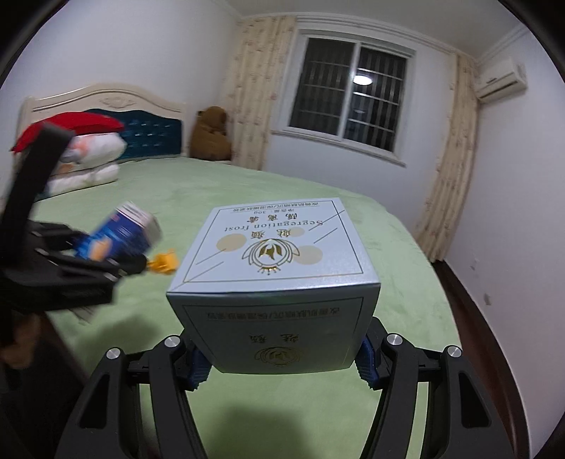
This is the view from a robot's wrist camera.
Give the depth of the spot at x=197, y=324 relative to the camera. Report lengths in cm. 7.1
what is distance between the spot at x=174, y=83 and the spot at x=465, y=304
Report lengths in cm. 313.7
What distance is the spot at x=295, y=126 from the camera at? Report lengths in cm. 219.2
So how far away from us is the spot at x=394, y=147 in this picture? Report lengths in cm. 191.4
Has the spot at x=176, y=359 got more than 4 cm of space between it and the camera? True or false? True
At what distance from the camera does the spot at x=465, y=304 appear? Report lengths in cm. 119.5
